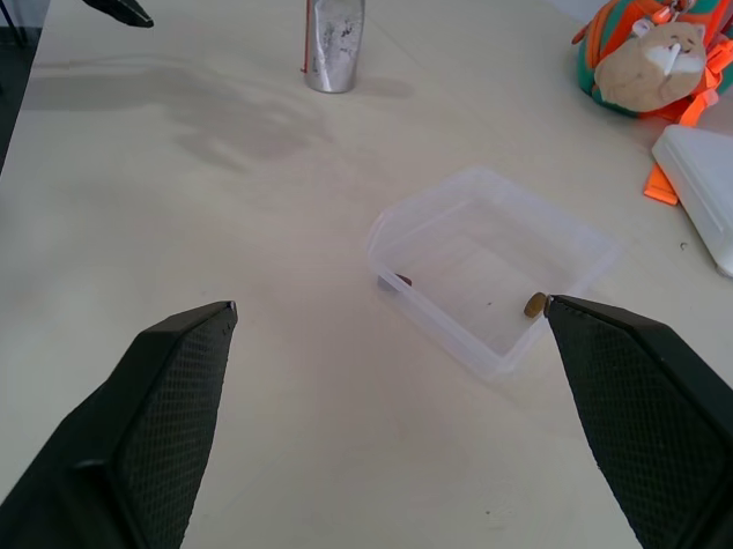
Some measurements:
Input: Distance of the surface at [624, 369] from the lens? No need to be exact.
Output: Roughly 7 centimetres.
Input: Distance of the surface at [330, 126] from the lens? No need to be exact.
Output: Roughly 38 centimetres.
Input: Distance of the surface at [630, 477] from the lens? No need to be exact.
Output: Roughly 7 centimetres.
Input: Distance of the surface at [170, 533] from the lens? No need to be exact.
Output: Roughly 7 centimetres.
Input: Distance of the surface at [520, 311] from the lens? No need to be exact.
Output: Roughly 27 centimetres.
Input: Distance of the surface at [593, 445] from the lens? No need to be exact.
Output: Roughly 8 centimetres.
